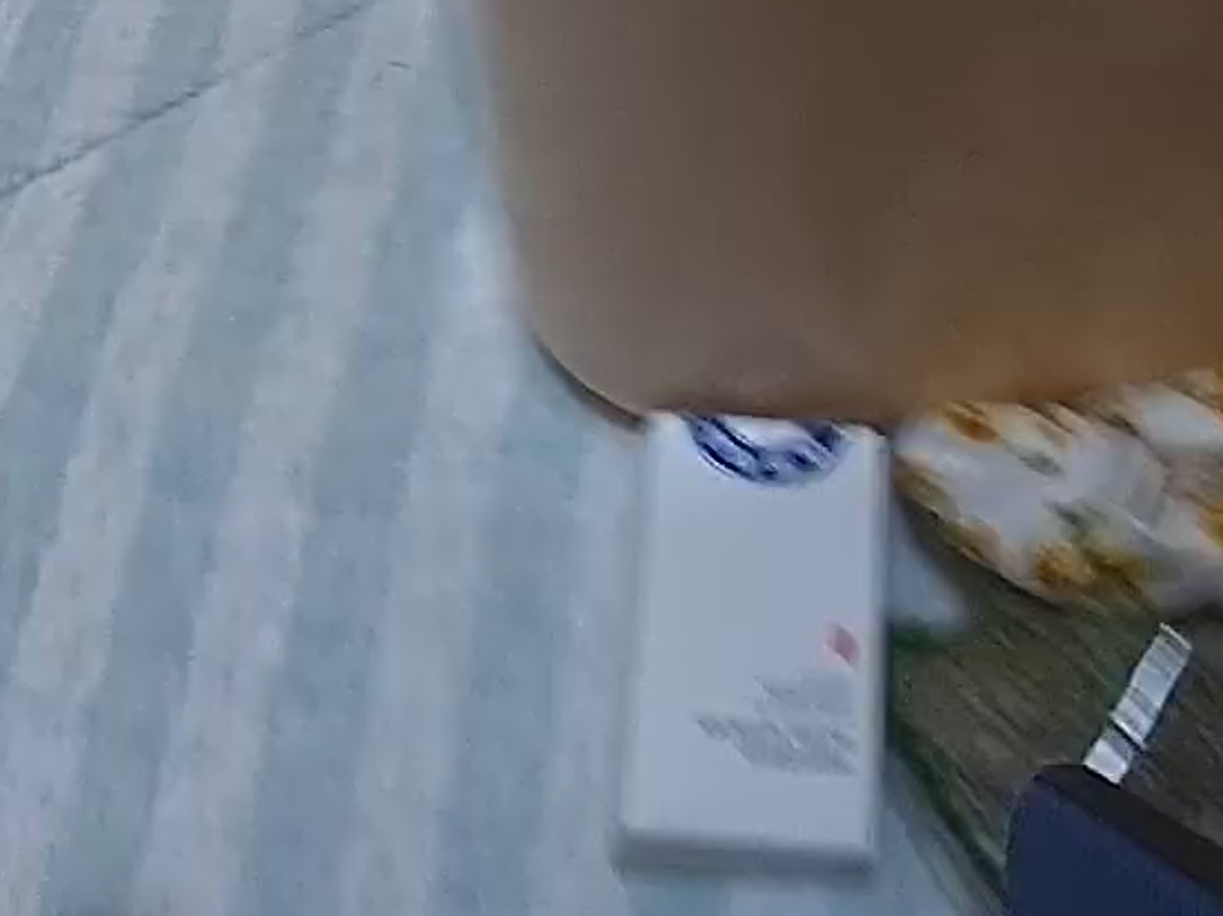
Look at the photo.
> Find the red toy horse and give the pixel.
This image doesn't seem to have a red toy horse in it.
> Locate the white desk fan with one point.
I can't see the white desk fan here.
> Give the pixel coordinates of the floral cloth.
[1159, 472]
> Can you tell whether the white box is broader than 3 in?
No.
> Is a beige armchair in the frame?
No.
